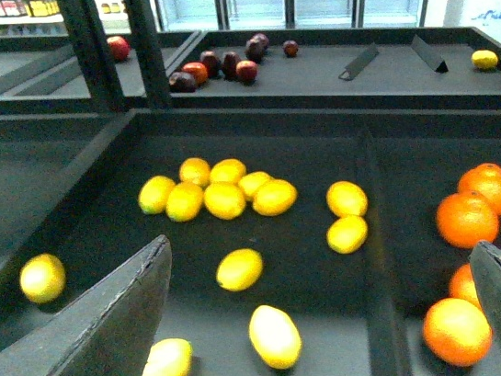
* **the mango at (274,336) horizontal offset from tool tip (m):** 0.03 to the left
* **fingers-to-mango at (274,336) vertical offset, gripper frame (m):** 0.34 down
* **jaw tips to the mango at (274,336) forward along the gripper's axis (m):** 0.21
